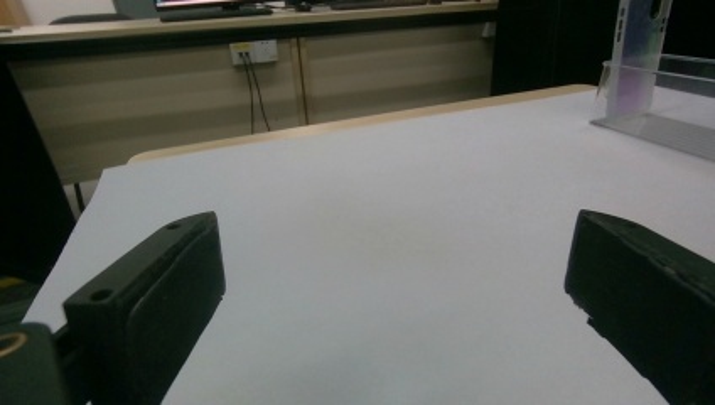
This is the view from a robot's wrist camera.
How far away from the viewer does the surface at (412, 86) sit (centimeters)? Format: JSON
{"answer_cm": 172.5}

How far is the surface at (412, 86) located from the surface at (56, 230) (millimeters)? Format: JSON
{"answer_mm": 1466}

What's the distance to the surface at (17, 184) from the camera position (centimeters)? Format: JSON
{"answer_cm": 98.0}

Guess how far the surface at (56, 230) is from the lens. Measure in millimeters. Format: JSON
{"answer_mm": 1091}

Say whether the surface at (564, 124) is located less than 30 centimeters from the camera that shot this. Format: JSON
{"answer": false}

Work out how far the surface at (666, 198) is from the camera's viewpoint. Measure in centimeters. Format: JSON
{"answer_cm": 30.2}

